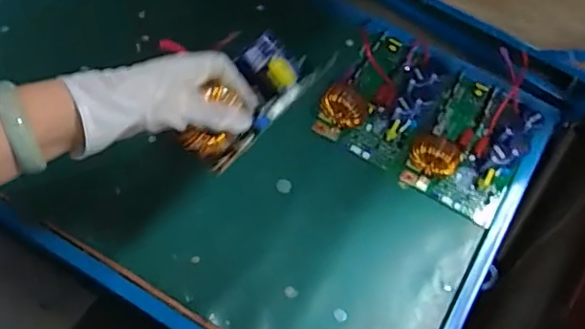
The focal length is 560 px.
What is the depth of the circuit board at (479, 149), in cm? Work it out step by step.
Endpoints: (525, 52), (446, 205)
Physical span ≈ 24.4 cm
Span in the image = sqrt((525 - 446)^2 + (205 - 52)^2) = 172 px
Distance from the camera = focal length * physical span / span in the image = 560 * 24.4 / 172 = 79.4 cm
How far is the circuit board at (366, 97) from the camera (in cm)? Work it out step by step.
Endpoints: (417, 41), (350, 152)
Physical span ≈ 18.7 cm
Span in the image = sqrt((417 - 350)^2 + (152 - 41)^2) = 130 px
Distance from the camera = focal length * physical span / span in the image = 560 * 18.7 / 130 = 80.6 cm
